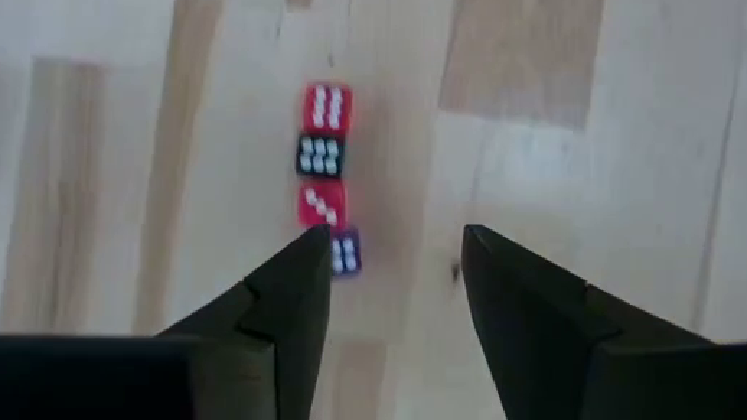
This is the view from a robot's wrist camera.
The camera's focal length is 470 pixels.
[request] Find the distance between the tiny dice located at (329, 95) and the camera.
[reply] 0.14 meters
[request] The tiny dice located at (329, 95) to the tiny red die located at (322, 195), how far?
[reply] 0.03 meters
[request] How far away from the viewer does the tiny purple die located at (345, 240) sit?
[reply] 0.14 meters
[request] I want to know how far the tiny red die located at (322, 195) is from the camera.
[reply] 0.14 meters
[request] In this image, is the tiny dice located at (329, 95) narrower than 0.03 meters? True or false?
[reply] true
